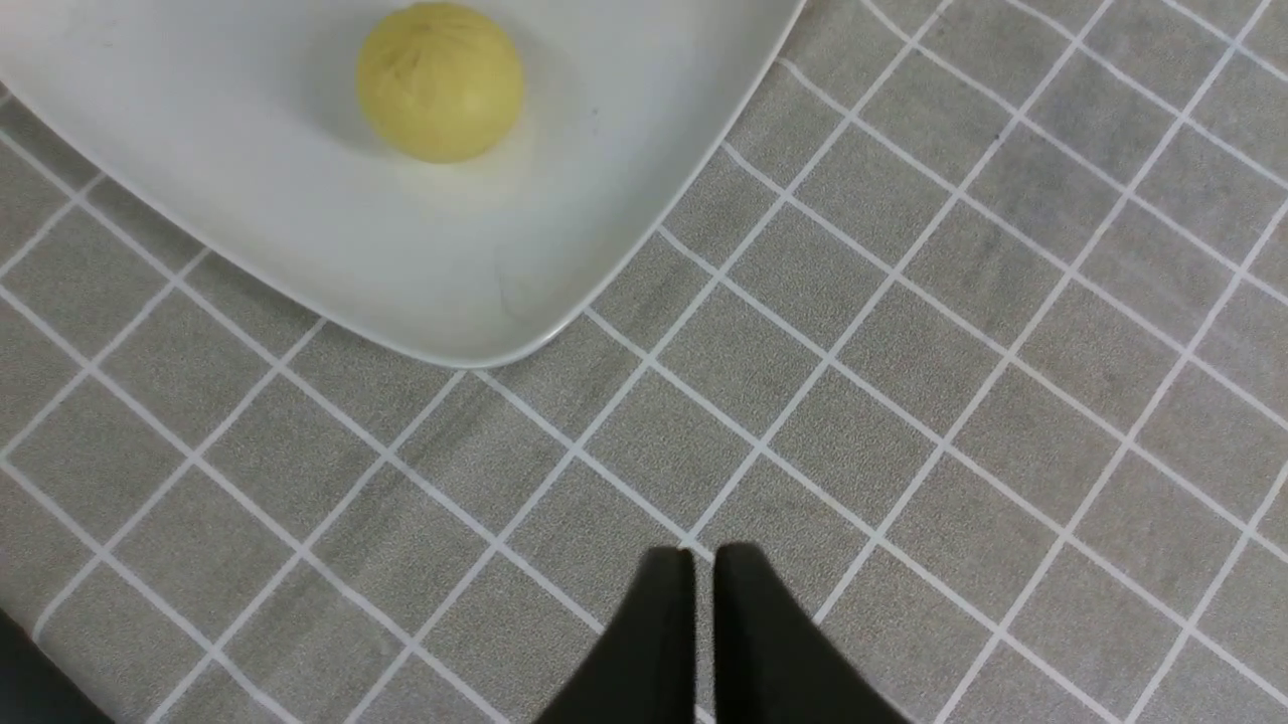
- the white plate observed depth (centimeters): 32.9
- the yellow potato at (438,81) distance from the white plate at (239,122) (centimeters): 8.7
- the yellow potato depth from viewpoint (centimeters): 29.4
